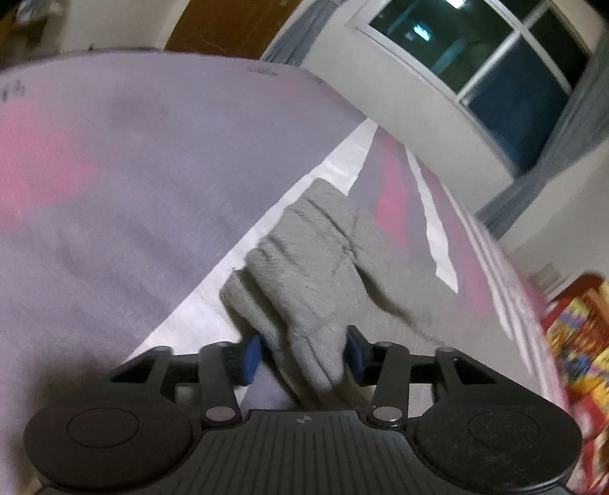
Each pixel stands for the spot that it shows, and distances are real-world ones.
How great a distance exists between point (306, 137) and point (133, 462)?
1.087ft

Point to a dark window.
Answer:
(514, 76)

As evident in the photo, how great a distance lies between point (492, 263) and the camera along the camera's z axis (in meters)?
0.644

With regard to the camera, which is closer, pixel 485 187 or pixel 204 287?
pixel 204 287

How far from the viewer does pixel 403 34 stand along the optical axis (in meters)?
1.310

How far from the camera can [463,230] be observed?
0.611m

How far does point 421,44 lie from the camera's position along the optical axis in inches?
51.99

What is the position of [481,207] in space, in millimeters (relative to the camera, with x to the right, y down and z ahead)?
(1285, -375, 1758)

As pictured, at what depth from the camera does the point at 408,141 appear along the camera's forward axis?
5.381ft

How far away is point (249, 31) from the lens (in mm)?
1356

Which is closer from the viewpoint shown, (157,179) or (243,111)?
(157,179)

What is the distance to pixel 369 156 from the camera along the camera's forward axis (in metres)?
0.447

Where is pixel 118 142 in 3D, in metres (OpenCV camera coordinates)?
(-0.113, -0.071, 0.137)

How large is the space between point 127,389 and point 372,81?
74.09 inches

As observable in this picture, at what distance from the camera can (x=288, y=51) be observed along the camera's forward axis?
1335mm

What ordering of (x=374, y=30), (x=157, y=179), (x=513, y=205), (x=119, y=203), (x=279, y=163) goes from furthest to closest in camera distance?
1. (x=513, y=205)
2. (x=374, y=30)
3. (x=279, y=163)
4. (x=157, y=179)
5. (x=119, y=203)

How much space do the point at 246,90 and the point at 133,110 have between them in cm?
18.9

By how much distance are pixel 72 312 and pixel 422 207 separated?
484 millimetres

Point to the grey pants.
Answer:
(304, 267)
